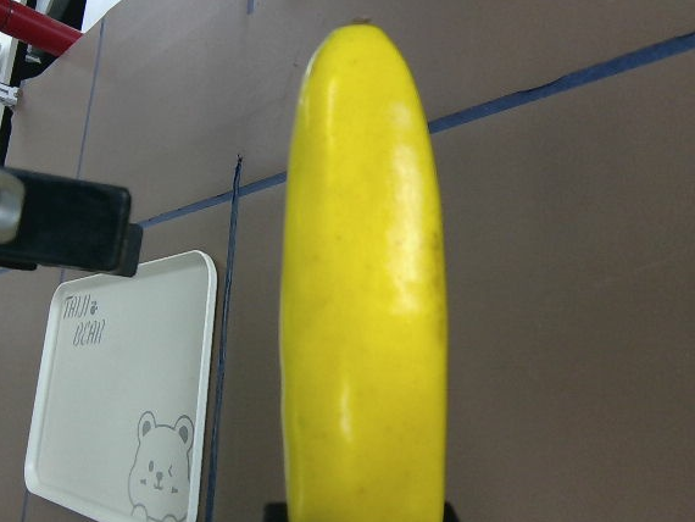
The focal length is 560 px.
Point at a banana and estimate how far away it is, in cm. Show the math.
Pixel: (362, 287)
Edges: (282, 275), (444, 275)
Apparent span = 444 - 282 = 162 px
Actual span ~ 3.4 cm
Depth = focal length * actual span / apparent span = 560 * 3.4 / 162 = 11.8 cm
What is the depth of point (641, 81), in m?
0.30
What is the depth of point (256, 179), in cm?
53.4
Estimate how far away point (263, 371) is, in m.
0.47
